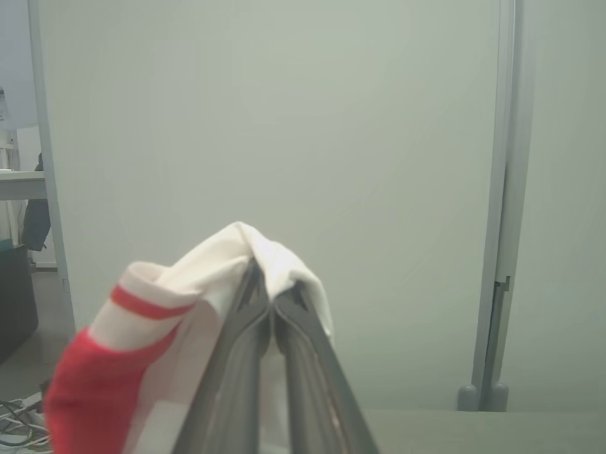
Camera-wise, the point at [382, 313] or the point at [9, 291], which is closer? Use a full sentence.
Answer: Of the point at [382, 313] and the point at [9, 291], the camera is closer to the point at [382, 313].
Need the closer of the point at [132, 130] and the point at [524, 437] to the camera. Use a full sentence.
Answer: Comparing how far the point at [132, 130] and the point at [524, 437] are from the camera, the nearer is the point at [524, 437].
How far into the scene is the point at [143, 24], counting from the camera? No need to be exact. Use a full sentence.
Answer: The estimated depth of the point at [143, 24] from the camera is 62cm.
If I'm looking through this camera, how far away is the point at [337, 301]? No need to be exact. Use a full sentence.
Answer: The scene depth at the point at [337, 301] is 71cm.
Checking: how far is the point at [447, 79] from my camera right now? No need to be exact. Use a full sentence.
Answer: Relative to the camera, the point at [447, 79] sits at a depth of 65cm.
